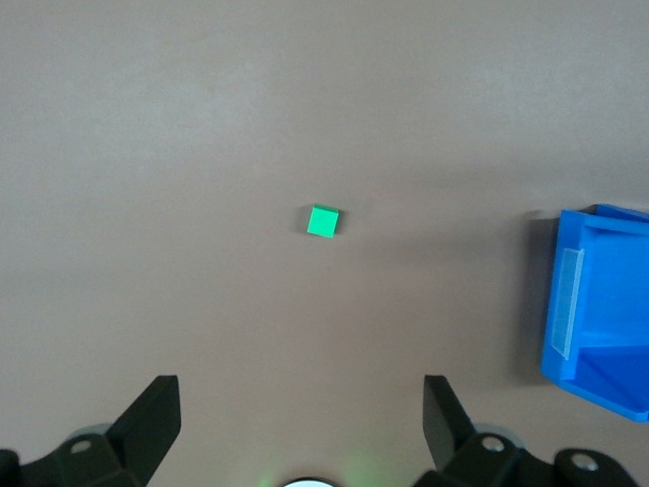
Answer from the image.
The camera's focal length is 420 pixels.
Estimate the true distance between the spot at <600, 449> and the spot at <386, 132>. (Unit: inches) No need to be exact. 24 in
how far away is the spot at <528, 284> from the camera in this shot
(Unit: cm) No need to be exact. 59 cm
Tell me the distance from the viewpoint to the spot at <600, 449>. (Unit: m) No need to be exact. 0.66 m
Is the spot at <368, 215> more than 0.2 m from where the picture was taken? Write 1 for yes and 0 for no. 1
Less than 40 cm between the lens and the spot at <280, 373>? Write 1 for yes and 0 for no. 0
